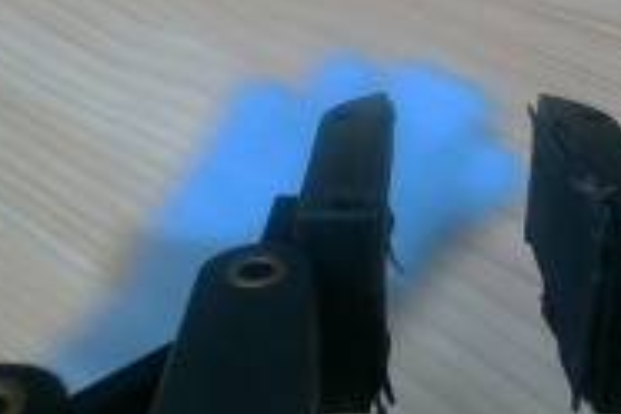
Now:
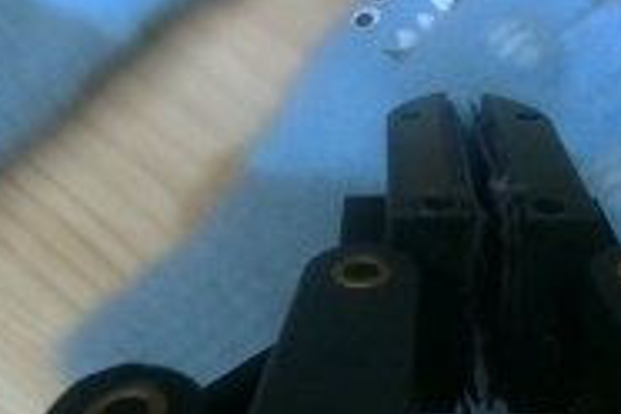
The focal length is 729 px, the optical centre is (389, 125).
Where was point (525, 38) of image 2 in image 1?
out of view
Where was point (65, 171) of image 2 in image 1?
hidden
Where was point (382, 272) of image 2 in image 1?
on the gripper
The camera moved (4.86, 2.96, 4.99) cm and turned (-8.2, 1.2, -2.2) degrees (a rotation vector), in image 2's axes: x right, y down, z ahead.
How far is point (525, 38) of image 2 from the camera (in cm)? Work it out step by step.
Match in image 1: out of view, so can't triangulate
Estimated depth: about 11.1 cm
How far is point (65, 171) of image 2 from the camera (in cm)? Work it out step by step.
Match in image 1: hidden, so can't triangulate
Estimated depth: about 13.6 cm
